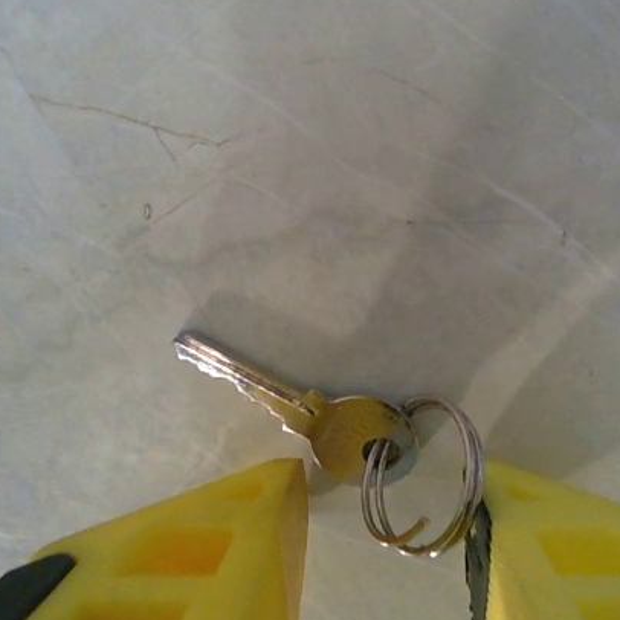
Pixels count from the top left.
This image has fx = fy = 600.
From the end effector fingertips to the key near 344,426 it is 1.3 centimeters.
